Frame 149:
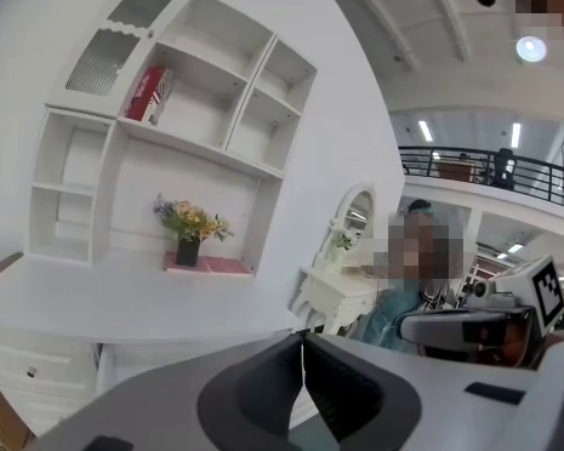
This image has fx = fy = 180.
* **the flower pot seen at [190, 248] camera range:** 0.744 meters
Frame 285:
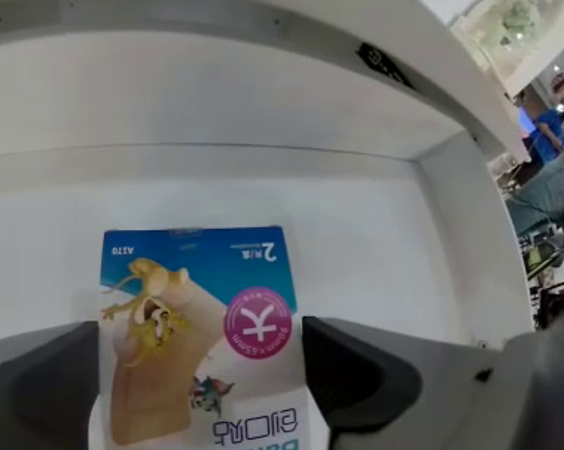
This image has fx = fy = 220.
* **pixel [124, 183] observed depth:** 0.127 meters
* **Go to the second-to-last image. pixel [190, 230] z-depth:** 0.677 meters
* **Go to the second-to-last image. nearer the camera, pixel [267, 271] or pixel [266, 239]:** pixel [266, 239]
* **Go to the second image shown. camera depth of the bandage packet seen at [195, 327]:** 0.079 meters
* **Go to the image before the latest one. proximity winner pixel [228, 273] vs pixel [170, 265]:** pixel [170, 265]
